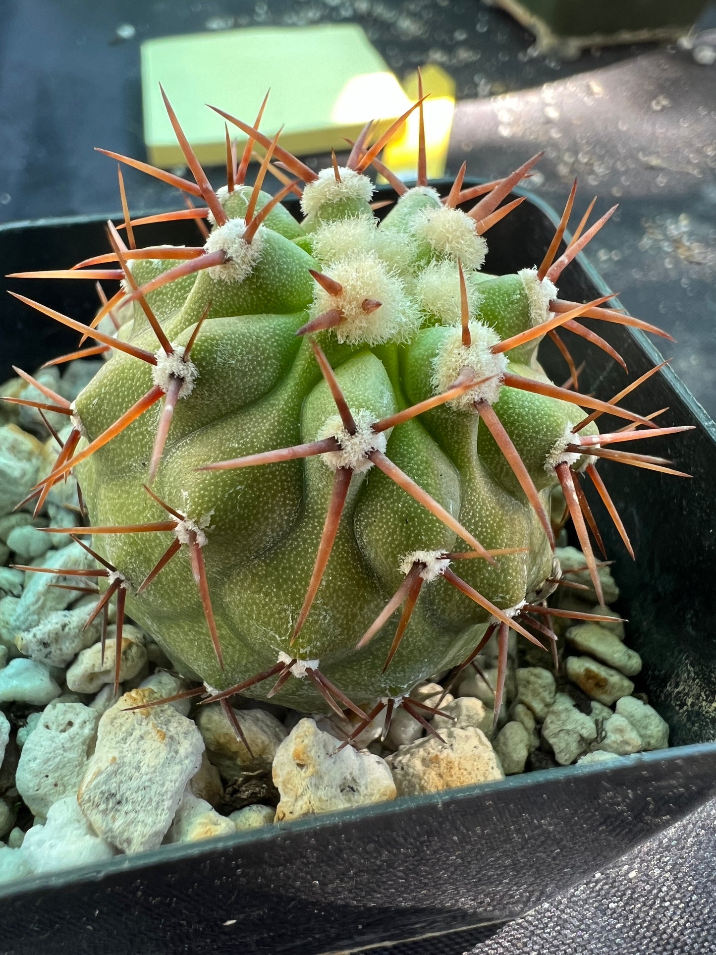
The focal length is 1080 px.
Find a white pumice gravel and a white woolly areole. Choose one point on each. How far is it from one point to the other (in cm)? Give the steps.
White pumice gravel: at (138, 771), depth ~ 14.4 cm
White woolly areole: at (362, 288), depth ~ 12.4 cm
Difference in the image plane ~ 6.7 cm
Depth difference = 14.4 - 12.4 = 2.0 cm
Distance = sqrt(difference in the image plane**2 + depth difference**2) = sqrt(6.7**2 + 2.0**2) = 7.0 cm
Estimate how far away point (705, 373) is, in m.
0.277
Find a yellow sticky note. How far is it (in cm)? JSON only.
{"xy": [243, 78], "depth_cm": 32.0}
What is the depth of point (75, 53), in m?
0.363
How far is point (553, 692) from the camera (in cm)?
17.2
